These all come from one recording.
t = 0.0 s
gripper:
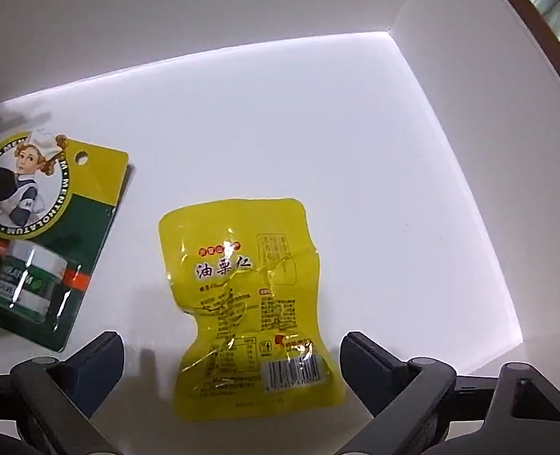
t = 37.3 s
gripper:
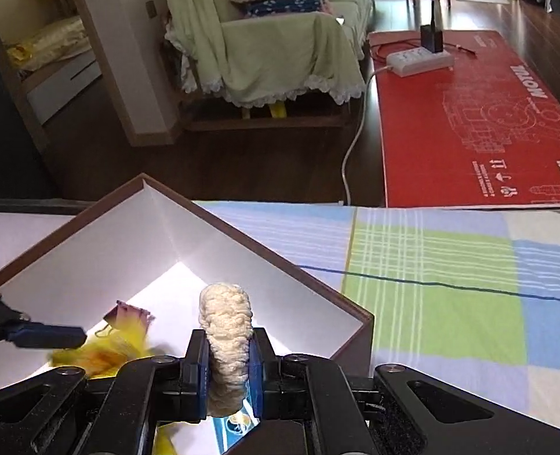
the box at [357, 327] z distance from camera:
242 mm
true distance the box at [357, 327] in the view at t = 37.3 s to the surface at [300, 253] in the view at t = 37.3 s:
200 mm
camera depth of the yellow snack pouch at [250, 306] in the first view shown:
187 mm
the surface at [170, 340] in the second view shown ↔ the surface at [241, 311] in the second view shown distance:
262 mm
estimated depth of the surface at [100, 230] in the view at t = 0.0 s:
196 mm
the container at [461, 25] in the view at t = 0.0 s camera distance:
227 mm
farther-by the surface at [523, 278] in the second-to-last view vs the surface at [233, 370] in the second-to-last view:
48 mm
